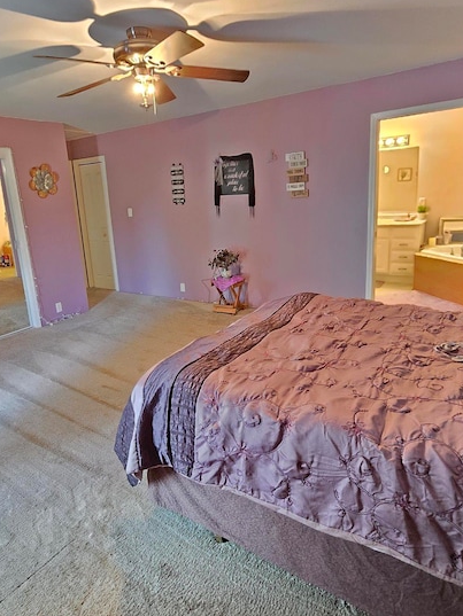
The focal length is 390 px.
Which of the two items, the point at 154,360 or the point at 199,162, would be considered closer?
the point at 154,360

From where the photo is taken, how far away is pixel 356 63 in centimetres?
324

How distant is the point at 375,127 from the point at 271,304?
7.58ft

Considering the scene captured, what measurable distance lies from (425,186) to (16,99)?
5406mm

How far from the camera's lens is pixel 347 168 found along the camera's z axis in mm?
4013

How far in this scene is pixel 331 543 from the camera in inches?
57.2

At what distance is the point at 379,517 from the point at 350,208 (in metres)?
3.34

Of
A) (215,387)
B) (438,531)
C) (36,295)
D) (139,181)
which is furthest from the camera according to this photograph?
(139,181)

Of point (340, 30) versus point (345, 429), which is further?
point (340, 30)

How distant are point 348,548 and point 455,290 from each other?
164 inches

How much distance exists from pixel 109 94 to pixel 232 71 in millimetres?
1767

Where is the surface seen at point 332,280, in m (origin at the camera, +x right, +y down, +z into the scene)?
(1.08, -0.32, 4.41)

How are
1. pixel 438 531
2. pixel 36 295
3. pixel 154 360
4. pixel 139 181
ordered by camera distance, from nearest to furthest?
1. pixel 438 531
2. pixel 154 360
3. pixel 36 295
4. pixel 139 181

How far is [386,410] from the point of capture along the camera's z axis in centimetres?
144

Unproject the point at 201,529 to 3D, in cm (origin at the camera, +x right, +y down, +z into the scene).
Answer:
(-15, 102, 187)

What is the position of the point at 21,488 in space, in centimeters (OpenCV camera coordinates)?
(-115, 97, 209)

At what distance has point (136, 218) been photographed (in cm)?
560

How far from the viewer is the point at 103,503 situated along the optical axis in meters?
2.01

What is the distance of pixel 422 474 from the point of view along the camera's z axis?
4.10 ft

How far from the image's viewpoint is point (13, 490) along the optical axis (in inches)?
81.7

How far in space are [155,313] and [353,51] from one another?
3420 millimetres

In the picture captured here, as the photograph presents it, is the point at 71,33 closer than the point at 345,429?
No

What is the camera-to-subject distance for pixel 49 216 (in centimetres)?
461
